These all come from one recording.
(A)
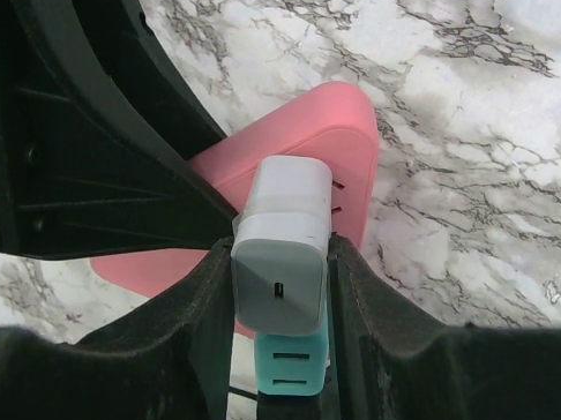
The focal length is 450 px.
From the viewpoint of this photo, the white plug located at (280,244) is 4.8in away.
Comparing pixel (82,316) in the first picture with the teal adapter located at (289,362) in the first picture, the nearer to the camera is the teal adapter located at (289,362) in the first picture.
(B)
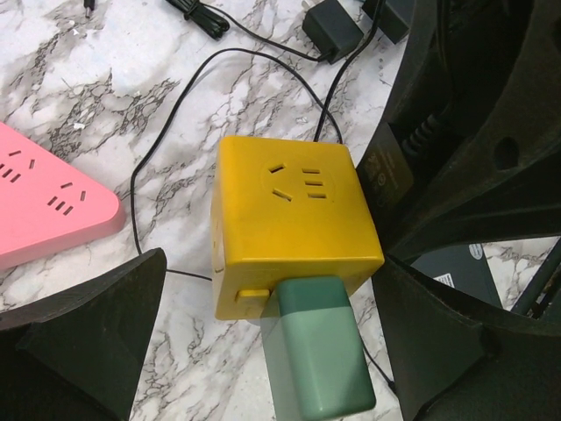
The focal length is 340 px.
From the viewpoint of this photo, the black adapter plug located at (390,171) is 5.3in away.
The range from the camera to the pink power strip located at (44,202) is 9.3in.
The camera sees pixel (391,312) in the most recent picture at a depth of 4.8in.
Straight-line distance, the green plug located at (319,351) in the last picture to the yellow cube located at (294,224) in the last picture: 1.7in.
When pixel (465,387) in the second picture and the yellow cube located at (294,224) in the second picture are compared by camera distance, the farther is the yellow cube located at (294,224) in the second picture.
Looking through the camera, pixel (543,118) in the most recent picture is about 3.0in away.
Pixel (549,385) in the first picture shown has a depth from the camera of 1.2in.
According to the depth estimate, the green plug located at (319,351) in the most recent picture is 4.2in from the camera.
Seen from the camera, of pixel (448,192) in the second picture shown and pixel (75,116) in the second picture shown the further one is pixel (75,116) in the second picture shown.
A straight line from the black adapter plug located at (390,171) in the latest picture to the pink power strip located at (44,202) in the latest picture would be 9.2in long.
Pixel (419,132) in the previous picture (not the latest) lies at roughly 10.1in from the camera.
